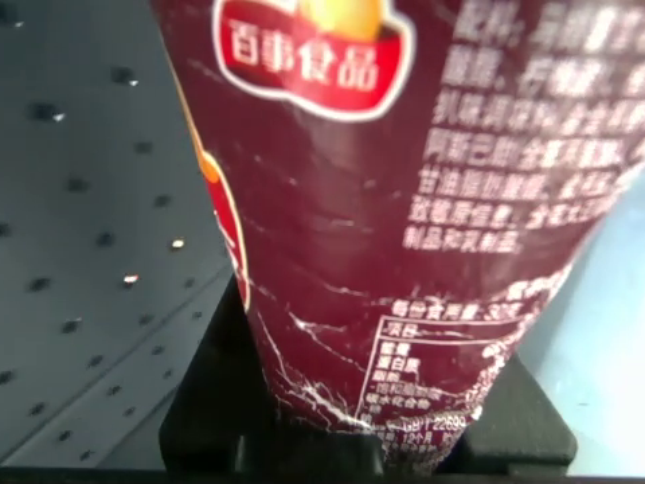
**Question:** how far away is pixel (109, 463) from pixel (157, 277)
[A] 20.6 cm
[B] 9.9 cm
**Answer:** B

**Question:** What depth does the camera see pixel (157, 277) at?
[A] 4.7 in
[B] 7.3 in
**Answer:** B

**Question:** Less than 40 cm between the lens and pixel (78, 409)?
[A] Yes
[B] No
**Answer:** A

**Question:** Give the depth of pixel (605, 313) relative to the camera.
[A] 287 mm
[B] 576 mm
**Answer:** A

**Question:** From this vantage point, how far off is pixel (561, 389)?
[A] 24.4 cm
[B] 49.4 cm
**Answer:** A

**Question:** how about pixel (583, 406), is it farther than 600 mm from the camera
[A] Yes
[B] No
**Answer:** B

